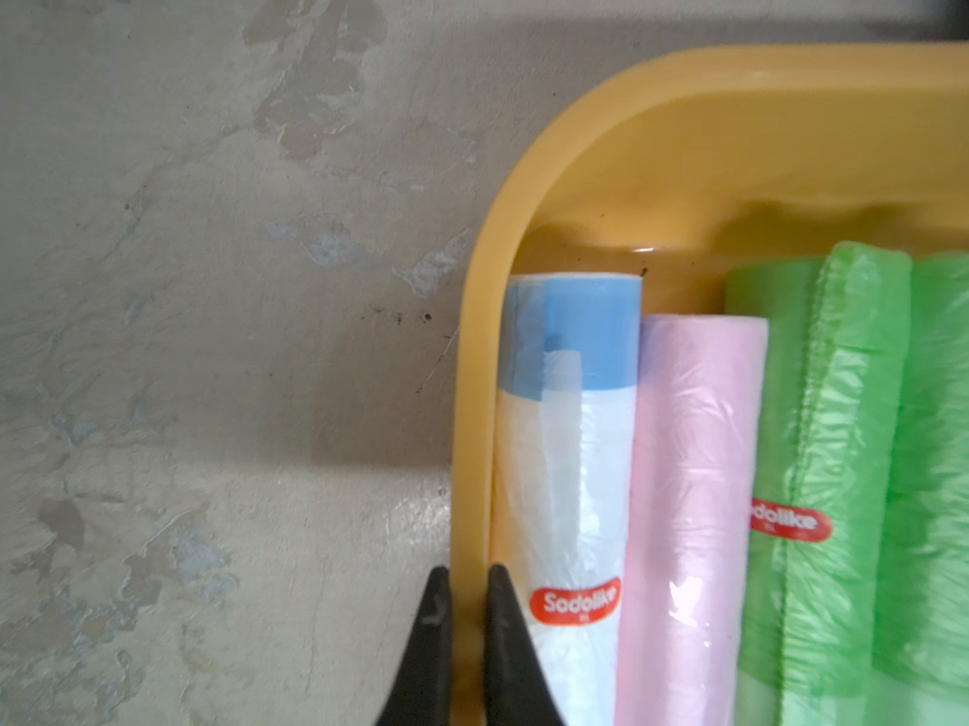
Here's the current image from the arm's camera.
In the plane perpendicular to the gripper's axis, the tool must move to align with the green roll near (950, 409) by 0.133 m to the right and 0.024 m up.
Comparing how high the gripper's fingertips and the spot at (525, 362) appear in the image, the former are lower.
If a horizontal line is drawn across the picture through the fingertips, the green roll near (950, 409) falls above it.
